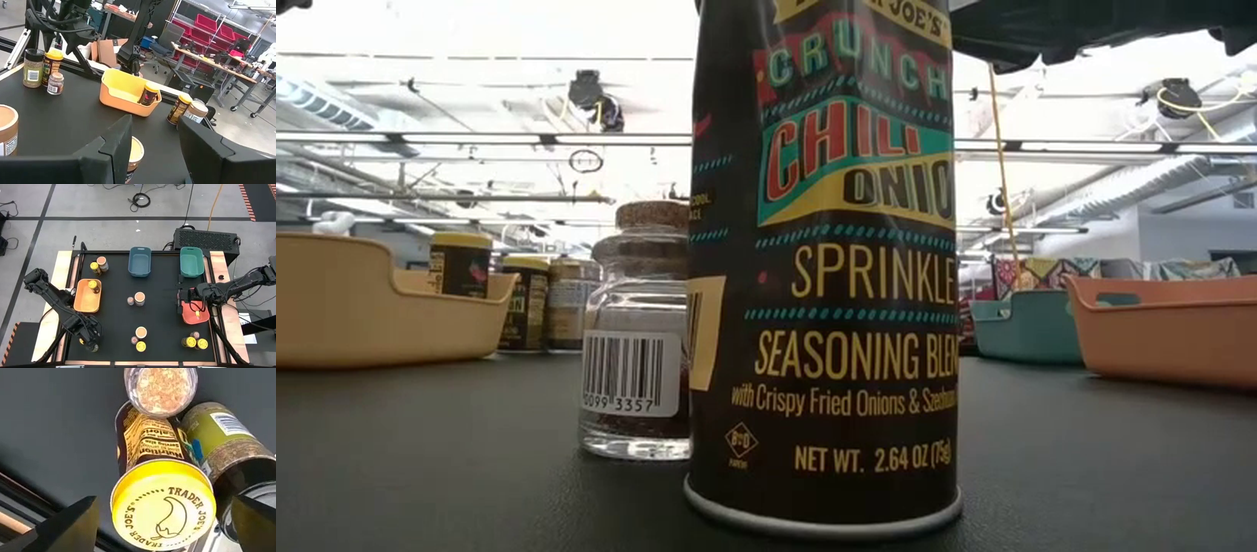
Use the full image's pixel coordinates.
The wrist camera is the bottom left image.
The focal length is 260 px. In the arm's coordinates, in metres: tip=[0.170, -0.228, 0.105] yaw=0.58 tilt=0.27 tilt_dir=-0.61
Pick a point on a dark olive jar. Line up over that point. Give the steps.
Dark olive jar: at (239, 457)
Where the gripper would land: (161, 506)
Error right in the picture ≈ 0.046 m
Error up in the picture ≈ 0.005 m
Picture right, in the arm's axes = (cos(yaw), sin(yaw)) = (cos(0.58), sin(0.58)) = (0.836, 0.548)
Picture up, in the arm's axes = (-sin(yaw), cos(yaw)) = (-0.548, 0.836)
Move = error right * picture right + error up * picture up = 0.046 * (0.836, 0.548) + 0.005 * (-0.548, 0.836) = (0.036, 0.029) m
Goal = tip + move = (0.170, -0.228) + (0.036, 0.029) = (0.206, -0.199) m
Distance to move = sqrt(0.036^2 + 0.029^2) = 0.046 m
Lined up before moving (within 0.02 m)? 0.046 >= 0.02, so no
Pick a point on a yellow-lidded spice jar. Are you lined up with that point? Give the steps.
Yellow-lidded spice jar: at (164, 512)
Where the gripper would land: (161, 506)
Error right in the picture ≈ 0.002 m
Error up in the picture ≈ -0.004 m
Picture right, in the arm's axes = (cos(yaw), sin(yaw)) = (cos(0.58), sin(0.58)) = (0.836, 0.548)
Picture up, in the arm's axes = (-sin(yaw), cos(yaw)) = (-0.548, 0.836)
Move = error right * picture right + error up * picture up = 0.002 * (0.836, 0.548) + (-0.004) * (-0.548, 0.836) = (0.004, -0.002) m
Goal = tip + move = (0.170, -0.228) + (0.004, -0.002) = (0.174, -0.230) m
Distance to move = sqrt(0.004^2 + (-0.002)^2) = 0.004 m
Lined up (within 0.02 m)? 0.004 < 0.02, so yes
